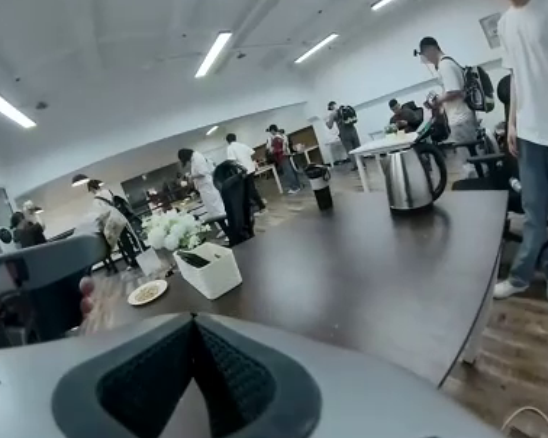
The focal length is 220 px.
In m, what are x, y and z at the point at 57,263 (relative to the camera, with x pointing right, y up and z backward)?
(-0.159, -0.038, -0.112)

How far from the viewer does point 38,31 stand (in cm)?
115.7

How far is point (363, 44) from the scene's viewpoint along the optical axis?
4.323 m

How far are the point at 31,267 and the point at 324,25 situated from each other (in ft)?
19.787

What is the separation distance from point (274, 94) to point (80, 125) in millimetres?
4793

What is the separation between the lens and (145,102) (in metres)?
3.696

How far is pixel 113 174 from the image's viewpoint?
393.2 centimetres

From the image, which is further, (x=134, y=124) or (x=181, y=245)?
(x=134, y=124)

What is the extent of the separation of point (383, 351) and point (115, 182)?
17.331 feet

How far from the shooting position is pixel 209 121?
181.45 inches

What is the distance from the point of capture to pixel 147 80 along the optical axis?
11.889ft

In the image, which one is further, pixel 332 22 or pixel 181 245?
pixel 332 22

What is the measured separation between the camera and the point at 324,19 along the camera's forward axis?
3.880 m

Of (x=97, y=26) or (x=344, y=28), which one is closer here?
(x=97, y=26)

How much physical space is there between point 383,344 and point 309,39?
6.226m

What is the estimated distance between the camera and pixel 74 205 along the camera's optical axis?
3.449 m

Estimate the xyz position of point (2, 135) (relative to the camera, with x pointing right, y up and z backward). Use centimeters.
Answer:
(-496.0, 163.0, -188.9)
